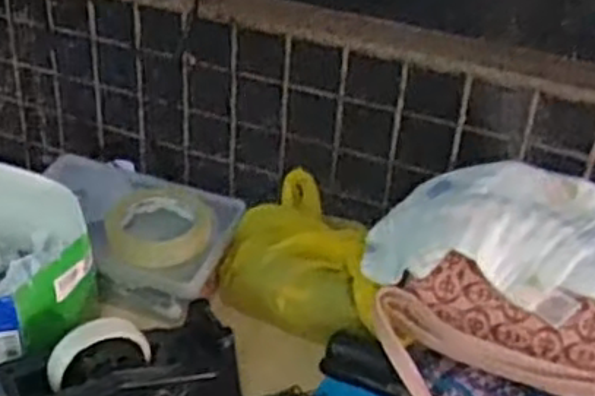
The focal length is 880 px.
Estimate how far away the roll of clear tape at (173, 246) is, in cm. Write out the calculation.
Edge pixels: (104, 228), (214, 228)
True size ≈ 11.5 cm
Size in pixels = 214 - 104 = 110 px
Distance from the camera = focal length · true size / size in pixels = 880 · 11.5 / 110 = 92.0 cm
